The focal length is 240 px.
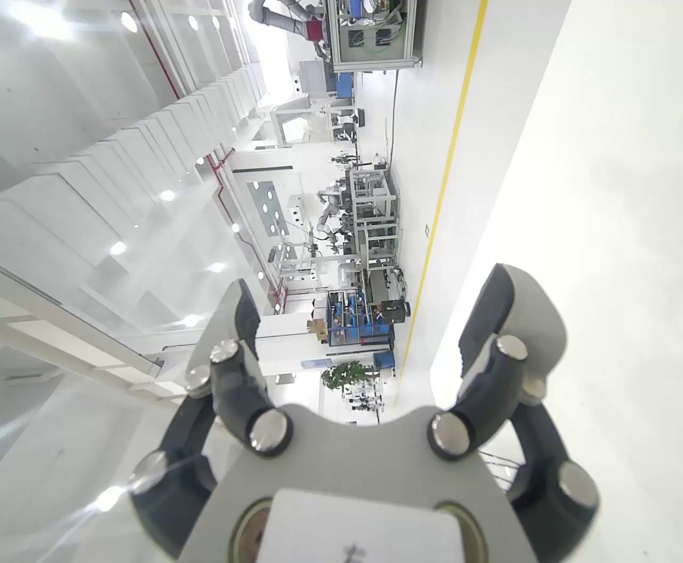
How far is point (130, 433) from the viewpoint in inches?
159.19

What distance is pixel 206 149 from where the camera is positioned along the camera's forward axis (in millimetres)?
4871

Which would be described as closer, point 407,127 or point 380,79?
point 407,127

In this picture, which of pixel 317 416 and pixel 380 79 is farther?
pixel 380 79

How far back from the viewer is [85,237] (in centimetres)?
299.7

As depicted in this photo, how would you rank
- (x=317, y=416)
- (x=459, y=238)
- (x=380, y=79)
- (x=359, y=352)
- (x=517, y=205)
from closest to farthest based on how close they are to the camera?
(x=317, y=416) < (x=517, y=205) < (x=459, y=238) < (x=380, y=79) < (x=359, y=352)

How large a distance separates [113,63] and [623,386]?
648.3cm

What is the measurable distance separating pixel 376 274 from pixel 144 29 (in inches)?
241.12

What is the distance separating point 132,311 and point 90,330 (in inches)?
35.14

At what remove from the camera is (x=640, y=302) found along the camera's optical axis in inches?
7.39

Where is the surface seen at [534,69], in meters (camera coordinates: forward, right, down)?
(1.114, 0.808, -0.911)

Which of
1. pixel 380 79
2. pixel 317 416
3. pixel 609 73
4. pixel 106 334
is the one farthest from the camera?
pixel 380 79

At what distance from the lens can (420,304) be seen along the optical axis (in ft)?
11.081

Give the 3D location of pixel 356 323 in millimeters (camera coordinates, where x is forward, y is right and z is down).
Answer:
(5659, -139, 1425)

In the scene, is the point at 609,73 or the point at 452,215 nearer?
the point at 609,73

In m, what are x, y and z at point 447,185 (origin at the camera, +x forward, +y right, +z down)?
(2.186, 0.793, -0.721)

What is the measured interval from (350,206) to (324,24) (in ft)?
7.452

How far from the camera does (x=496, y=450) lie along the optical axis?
425 mm

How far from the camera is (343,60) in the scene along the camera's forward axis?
2.479 m

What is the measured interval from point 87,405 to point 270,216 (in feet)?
17.093

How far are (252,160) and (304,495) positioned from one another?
796.3 cm

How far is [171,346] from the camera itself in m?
4.379

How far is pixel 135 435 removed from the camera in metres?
4.133
